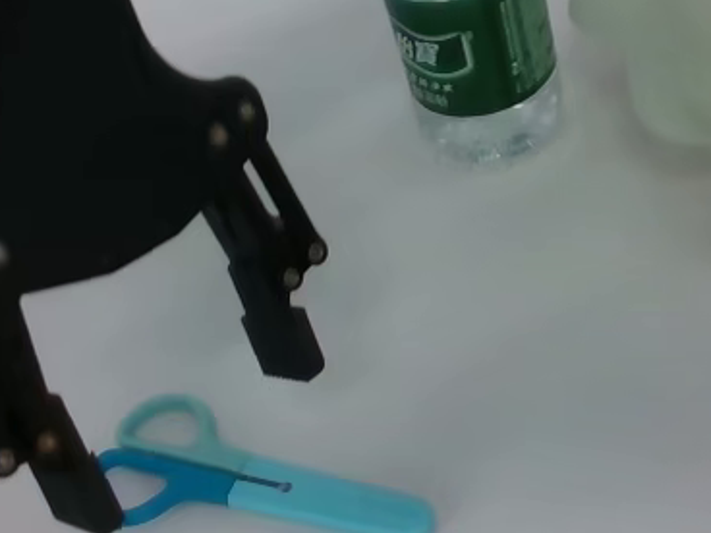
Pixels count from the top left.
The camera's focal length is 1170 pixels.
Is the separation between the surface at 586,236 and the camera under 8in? No.
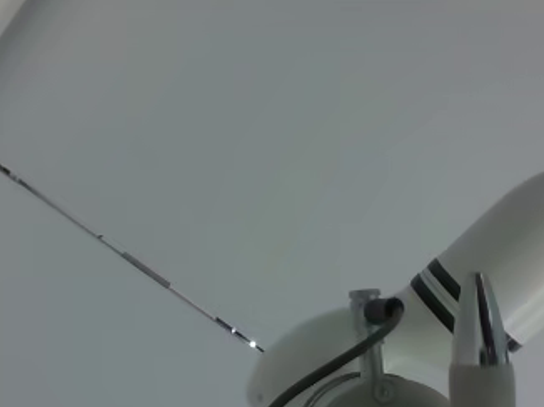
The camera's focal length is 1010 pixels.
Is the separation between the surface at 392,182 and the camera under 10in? No.
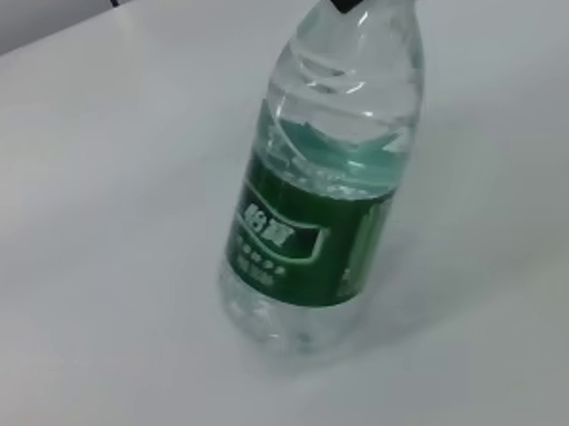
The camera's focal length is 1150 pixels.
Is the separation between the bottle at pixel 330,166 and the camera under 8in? No.
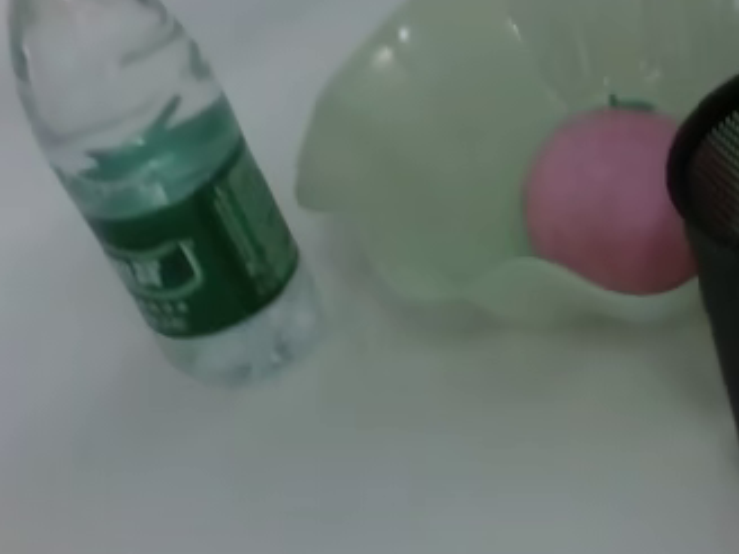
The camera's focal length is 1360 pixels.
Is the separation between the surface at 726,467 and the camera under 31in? Yes.
